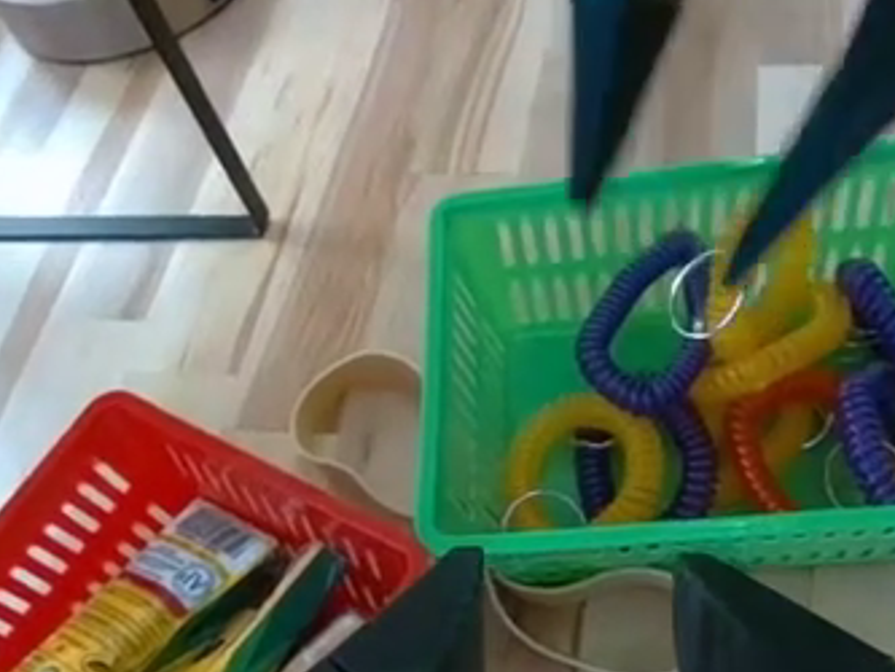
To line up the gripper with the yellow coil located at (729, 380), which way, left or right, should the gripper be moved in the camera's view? Right.
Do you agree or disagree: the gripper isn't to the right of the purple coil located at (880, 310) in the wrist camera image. Agree.
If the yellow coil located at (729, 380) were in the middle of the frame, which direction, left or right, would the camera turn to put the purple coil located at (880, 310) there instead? Right.
